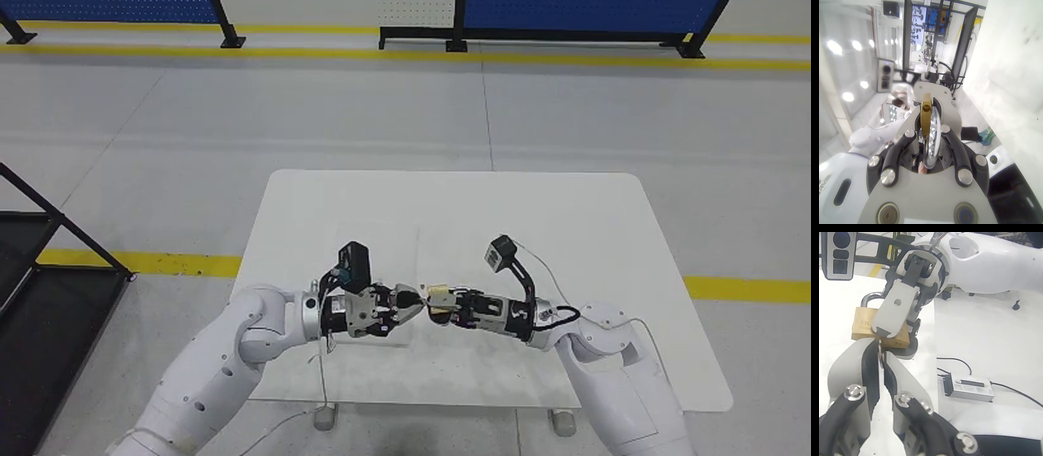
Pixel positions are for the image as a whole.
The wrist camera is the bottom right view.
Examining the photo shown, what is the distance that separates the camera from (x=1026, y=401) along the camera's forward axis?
4.047ft

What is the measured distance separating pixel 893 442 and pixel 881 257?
27.1 cm

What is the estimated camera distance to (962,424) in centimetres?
61.9

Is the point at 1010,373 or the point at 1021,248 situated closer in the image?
the point at 1021,248

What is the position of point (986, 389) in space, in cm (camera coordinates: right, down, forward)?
(32.1, 27.0, 110.4)

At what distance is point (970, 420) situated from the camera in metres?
0.64

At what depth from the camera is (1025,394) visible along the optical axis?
128.2cm

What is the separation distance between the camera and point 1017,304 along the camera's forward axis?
2175mm

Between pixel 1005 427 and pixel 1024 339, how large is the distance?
1.34 metres

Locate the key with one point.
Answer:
[880,352]

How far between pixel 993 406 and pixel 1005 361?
85.0cm

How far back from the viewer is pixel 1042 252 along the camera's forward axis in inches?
14.86

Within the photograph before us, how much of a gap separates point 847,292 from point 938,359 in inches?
33.66

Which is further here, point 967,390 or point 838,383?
point 967,390

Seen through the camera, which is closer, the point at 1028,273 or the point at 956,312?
the point at 1028,273

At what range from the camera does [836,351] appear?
0.35 m

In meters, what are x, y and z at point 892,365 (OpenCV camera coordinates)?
(-0.025, 0.014, 0.111)

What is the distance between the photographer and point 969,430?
0.61m
